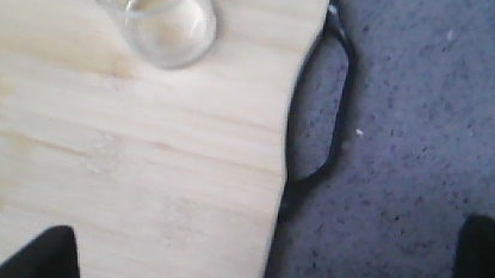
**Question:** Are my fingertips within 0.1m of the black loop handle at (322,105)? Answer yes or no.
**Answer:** No

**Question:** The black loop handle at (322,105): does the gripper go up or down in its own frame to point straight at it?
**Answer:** Down

